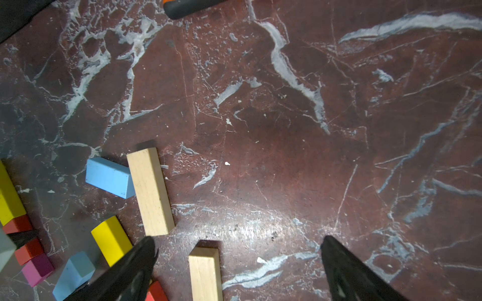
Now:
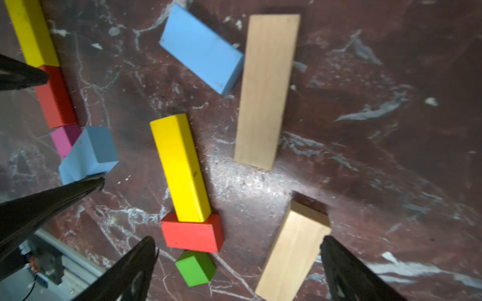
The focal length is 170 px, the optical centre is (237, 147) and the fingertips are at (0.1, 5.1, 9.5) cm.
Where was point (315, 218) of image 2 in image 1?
[203, 254]
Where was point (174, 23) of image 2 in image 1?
[90, 169]
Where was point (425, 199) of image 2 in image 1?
[254, 214]
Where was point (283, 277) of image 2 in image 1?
out of view
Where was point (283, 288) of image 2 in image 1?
out of view
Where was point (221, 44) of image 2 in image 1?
[116, 172]
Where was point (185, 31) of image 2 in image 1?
[97, 171]
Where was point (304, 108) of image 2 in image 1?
[176, 187]
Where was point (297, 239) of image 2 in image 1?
[200, 275]
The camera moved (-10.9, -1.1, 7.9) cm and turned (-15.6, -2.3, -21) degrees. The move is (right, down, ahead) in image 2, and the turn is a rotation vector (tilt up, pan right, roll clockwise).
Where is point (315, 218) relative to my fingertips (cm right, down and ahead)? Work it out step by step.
In image 1: (203, 254)
Lens distortion: small
With the camera's turn undone = (203, 254) rotated by (15.6, 2.3, 21) degrees = (189, 183)
Shift in x = 189 - 315 = -126 px
Pixels from centre = 189 - 237 = -48 px
Depth = (focal length * move right - pixels from centre * move ahead) / shift = (170 * (-10.9) - (-48) * 7.9) / (-126) = (-1853 - (-379.2)) / (-126) = -1473.8 / (-126) = 11.7 cm
Right of the camera ~ 5.4 cm
Down from the camera ~ 4.6 cm
From the fingertips = (right, down, depth) - fingertips = (5.4, 4.6, 11.7) - (0.1, 5.1, 9.5) = (5.3, -0.5, 2.2) cm
Between the fingers? no
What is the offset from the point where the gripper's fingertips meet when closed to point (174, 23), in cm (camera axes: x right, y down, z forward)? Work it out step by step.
In image 1: (90, 169)
Lens distortion: small
With the camera's turn undone = (90, 169) rotated by (15.6, 2.3, 21) degrees = (106, 70)
Shift in x = 106 - 174 = -68 px
Pixels from centre = 106 - 237 = -131 px
Depth = (focal length * move right - pixels from centre * move ahead) / shift = (170 * (-10.9) - (-131) * 7.9) / (-68) = (-1853 - (-1034.9)) / (-68) = -818.1 / (-68) = 12.0 cm
Right of the camera ~ -4.5 cm
Down from the camera ~ -8.2 cm
From the fingertips = (right, down, depth) - fingertips = (-4.5, -8.2, 12.0) - (0.1, 5.1, 9.5) = (-4.6, -13.3, 2.5) cm
Between the fingers? no
